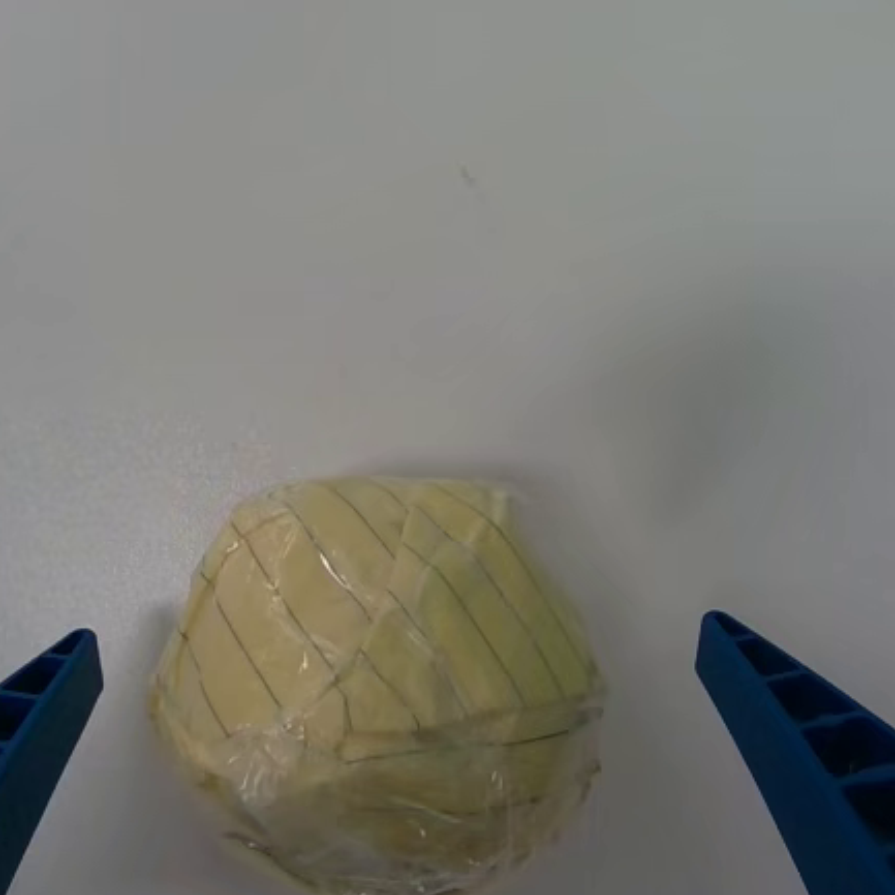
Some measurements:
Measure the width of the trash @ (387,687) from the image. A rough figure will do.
Approximately 58 mm
